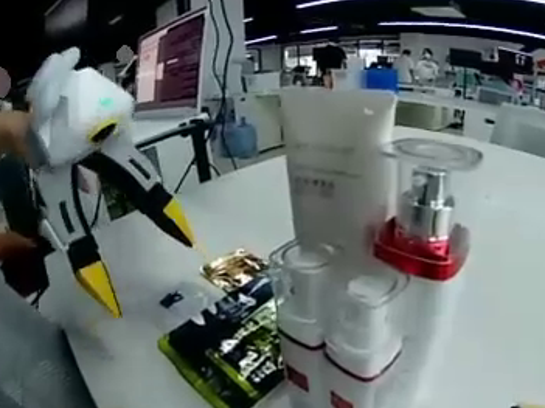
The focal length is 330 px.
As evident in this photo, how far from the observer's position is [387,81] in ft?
8.716

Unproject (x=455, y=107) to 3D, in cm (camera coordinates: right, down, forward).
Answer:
(128.0, -76.5, 205.6)

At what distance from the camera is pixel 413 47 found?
478.4 cm

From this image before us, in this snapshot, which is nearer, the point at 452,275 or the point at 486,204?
the point at 452,275

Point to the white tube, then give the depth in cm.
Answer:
(337, 160), 14.3 cm

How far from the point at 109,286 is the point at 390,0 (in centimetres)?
579.9

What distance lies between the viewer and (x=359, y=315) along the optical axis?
0.366ft

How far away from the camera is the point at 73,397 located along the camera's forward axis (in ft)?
0.665

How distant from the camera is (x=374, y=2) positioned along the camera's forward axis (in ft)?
15.260

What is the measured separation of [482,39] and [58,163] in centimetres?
598.8

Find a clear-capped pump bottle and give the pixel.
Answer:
(426, 261)

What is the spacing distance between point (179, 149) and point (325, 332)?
212.7cm

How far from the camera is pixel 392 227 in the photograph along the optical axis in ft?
0.432

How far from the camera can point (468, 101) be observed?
2452 millimetres

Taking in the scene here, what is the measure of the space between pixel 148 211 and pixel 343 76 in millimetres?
2919

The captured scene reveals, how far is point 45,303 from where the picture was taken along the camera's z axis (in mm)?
333

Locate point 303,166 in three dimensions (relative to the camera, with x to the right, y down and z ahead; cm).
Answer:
(1.4, -1.8, 15.6)

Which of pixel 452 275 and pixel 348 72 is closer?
pixel 452 275

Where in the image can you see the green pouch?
[225,346]
